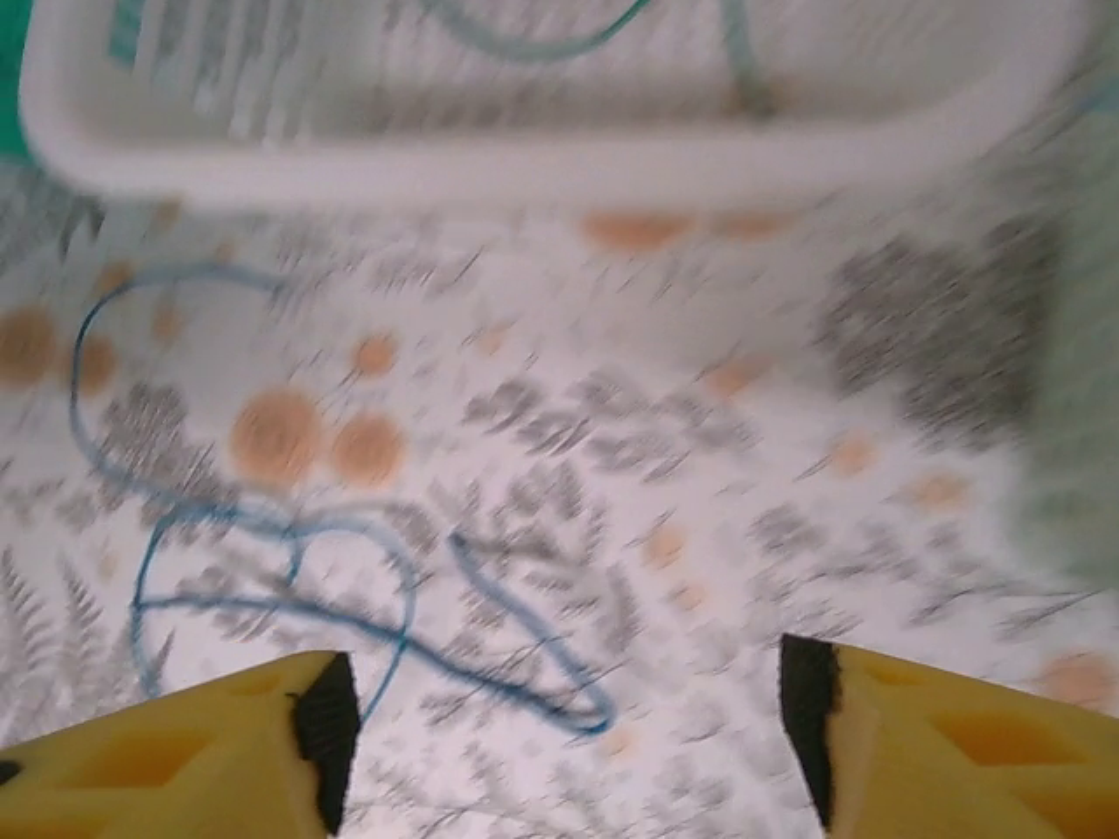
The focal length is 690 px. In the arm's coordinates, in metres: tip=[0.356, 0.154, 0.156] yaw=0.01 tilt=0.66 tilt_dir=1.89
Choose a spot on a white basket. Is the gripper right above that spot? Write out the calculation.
White basket: at (238, 74)
Spot straight below the gripper: (669, 600)
Error right in the picture ≈ -0.181 m
Error up in the picture ≈ 0.230 m
Picture right, in the arm's axes = (cos(yaw), sin(yaw)) = (cos(0.01), sin(0.01)) = (1.000, 0.010)
Picture up, in the arm's axes = (-sin(yaw), cos(yaw)) = (-0.010, 1.000)
Move = error right · picture right + error up · picture up = -0.181 · (1.000, 0.010) + 0.230 · (-0.010, 1.000) = (-0.183, 0.228) m
Target = tip + move = (0.356, 0.154) + (-0.183, 0.228) = (0.173, 0.382) m
Length of the move = √((-0.183)² + 0.228²) = 0.292 m
Lined up (within 0.02 m)? 0.292 ≥ 0.02, so no
